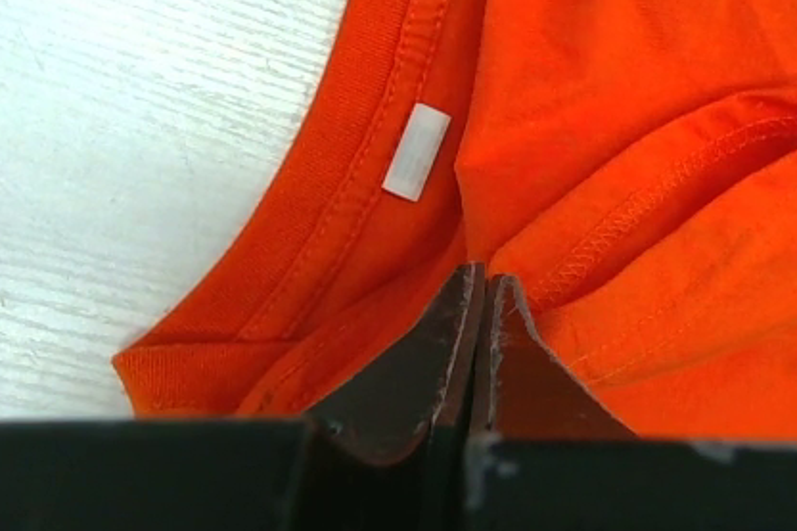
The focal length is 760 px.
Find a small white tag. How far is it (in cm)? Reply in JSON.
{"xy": [414, 156], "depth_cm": 20.4}
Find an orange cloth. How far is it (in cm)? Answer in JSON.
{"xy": [786, 204], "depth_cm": 21.5}
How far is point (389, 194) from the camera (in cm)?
20.4
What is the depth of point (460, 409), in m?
0.083
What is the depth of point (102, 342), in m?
0.185
